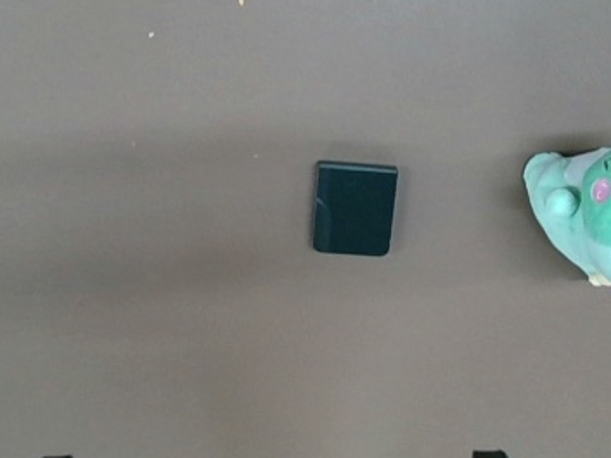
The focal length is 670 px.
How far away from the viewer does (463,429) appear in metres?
0.68

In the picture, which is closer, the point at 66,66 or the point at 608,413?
the point at 66,66

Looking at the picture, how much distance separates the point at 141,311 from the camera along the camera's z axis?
0.65 metres

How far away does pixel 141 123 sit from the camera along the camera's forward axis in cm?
59.9

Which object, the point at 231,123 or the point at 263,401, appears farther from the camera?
the point at 263,401

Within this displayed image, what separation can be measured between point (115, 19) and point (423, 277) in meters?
0.36

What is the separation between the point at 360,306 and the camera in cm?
64.4

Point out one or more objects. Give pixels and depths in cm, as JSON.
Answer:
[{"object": "phone", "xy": [355, 208], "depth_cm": 60.4}]

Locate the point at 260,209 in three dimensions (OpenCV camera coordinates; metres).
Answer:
(-0.041, -0.018, 0.619)

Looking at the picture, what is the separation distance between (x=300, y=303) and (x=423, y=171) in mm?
171

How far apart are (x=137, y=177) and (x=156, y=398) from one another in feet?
0.75

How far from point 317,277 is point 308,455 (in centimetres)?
19.6

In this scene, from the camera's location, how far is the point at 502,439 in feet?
2.23

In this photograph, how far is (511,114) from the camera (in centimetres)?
58.8

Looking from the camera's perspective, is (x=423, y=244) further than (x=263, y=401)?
No

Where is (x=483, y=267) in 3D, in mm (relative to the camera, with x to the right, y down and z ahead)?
(168, 36, 629)

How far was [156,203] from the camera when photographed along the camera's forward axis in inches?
24.42

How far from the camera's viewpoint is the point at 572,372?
25.90 inches
